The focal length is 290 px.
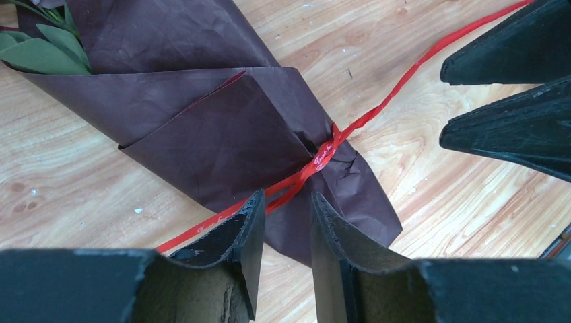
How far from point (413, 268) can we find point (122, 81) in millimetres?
134

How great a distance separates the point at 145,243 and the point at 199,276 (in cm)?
14.8

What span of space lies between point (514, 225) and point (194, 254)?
11.82 inches

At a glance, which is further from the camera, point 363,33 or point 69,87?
point 363,33

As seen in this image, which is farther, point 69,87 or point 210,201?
point 210,201

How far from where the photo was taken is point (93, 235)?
0.160 meters

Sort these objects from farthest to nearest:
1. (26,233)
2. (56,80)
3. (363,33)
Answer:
(363,33)
(26,233)
(56,80)

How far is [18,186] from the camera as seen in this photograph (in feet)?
0.492

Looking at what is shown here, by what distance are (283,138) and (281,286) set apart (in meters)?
0.107

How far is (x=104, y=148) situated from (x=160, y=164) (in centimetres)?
4.5

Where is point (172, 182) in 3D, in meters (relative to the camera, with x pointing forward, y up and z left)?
(0.151, -0.009, 0.062)

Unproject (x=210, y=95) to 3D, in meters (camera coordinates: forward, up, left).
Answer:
(0.131, 0.031, 0.036)

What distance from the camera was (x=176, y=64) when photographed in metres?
0.143

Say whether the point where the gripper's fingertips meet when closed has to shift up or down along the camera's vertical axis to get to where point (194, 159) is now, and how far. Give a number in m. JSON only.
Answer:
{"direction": "up", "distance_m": 0.020}

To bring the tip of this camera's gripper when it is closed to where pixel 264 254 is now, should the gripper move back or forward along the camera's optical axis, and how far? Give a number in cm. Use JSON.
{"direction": "forward", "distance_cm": 4.0}

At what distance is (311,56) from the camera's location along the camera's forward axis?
0.202m

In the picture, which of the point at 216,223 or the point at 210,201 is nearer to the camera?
the point at 210,201

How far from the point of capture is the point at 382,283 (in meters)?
0.044

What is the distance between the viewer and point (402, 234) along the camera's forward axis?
0.225 meters

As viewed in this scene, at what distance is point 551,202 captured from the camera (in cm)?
28.0

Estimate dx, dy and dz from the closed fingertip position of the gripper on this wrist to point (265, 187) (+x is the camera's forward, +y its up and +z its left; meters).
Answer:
(0.006, 0.005, 0.012)

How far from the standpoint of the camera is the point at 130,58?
0.138m

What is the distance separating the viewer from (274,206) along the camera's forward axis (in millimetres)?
158

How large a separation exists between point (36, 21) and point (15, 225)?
0.104 metres

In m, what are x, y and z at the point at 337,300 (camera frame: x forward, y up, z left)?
(0.067, -0.031, -0.011)

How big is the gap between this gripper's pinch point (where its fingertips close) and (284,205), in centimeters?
1.3

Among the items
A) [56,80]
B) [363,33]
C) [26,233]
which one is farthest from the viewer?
[363,33]
